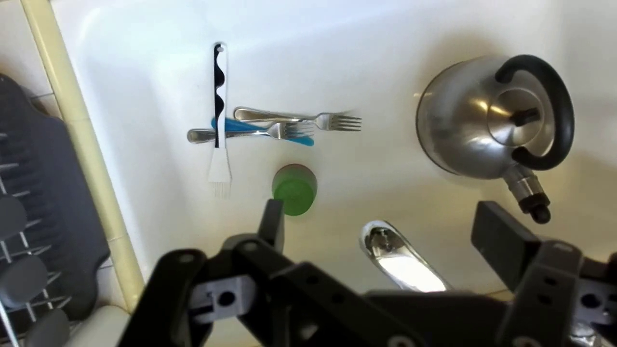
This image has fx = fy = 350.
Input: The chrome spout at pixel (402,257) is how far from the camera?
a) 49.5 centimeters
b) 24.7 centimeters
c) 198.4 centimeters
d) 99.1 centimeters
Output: b
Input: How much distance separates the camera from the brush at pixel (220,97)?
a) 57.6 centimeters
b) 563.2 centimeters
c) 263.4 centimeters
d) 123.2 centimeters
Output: a
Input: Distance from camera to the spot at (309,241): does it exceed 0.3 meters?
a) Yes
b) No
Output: a
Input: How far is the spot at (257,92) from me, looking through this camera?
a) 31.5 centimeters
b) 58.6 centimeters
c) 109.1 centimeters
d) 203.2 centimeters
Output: b
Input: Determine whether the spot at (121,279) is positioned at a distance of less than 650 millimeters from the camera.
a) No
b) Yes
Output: b
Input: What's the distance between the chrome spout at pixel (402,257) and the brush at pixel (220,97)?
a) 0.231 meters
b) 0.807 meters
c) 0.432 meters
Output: c
